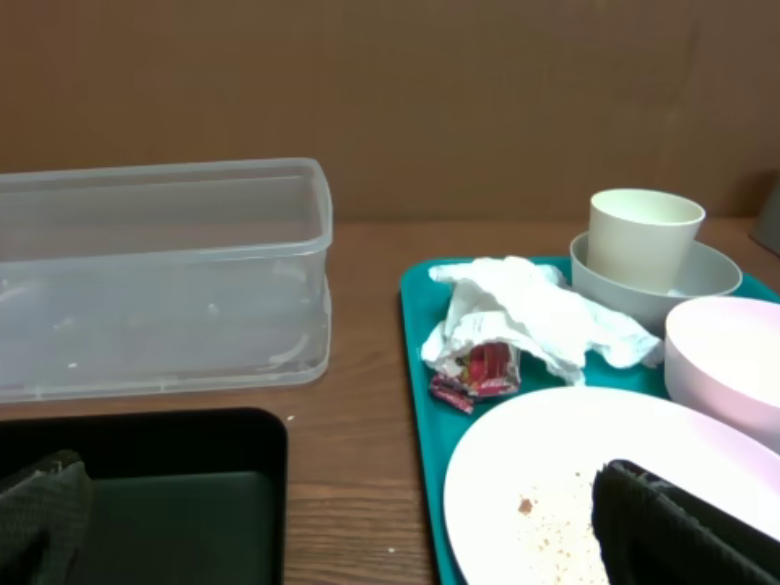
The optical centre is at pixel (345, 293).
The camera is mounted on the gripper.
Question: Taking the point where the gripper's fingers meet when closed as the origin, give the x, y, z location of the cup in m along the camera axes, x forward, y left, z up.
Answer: [0.280, -0.215, 0.086]

